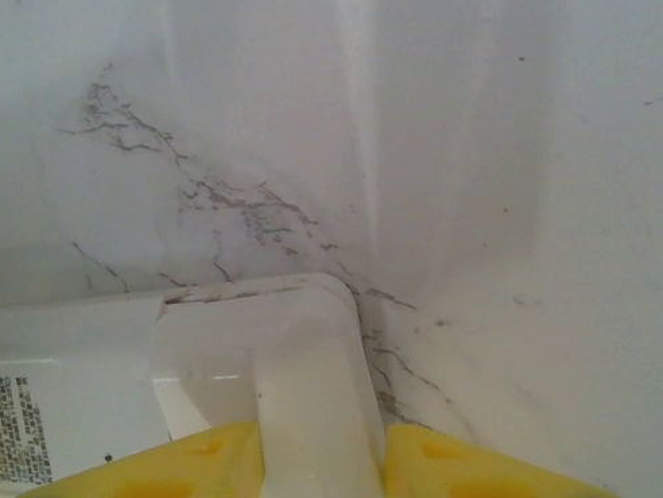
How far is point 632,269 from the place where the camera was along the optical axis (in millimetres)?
87

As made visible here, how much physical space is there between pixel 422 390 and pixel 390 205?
0.036 m

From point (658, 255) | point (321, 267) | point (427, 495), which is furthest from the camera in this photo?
point (321, 267)

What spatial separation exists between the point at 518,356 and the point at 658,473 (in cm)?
2.8

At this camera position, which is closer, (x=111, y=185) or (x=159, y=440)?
(x=159, y=440)

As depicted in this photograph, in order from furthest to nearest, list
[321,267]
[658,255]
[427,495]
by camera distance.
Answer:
[321,267] > [658,255] > [427,495]

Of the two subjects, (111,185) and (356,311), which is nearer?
(356,311)

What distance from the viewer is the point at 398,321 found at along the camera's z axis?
102 millimetres

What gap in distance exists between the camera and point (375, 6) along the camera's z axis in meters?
0.098

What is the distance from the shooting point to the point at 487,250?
0.095 metres

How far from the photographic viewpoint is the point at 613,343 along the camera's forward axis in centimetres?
8.9

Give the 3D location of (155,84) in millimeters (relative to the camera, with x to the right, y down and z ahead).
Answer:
(-40, -37, 118)

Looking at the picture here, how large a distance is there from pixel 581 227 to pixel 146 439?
9.1 cm

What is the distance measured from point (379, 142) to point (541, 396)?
2.13 inches

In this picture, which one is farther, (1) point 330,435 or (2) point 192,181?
(2) point 192,181

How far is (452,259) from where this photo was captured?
0.319 feet

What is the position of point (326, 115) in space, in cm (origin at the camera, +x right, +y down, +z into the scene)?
(-0.1, -2.6, 10.4)

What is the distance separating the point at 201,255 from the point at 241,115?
0.105 ft

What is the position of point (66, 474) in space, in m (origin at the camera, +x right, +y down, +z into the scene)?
(-0.059, 0.050, 0.116)

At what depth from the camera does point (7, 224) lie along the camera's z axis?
0.140m

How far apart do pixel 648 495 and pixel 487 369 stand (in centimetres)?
3.2

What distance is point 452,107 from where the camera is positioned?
0.095 m

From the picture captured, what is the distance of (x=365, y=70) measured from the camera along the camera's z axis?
10.0cm
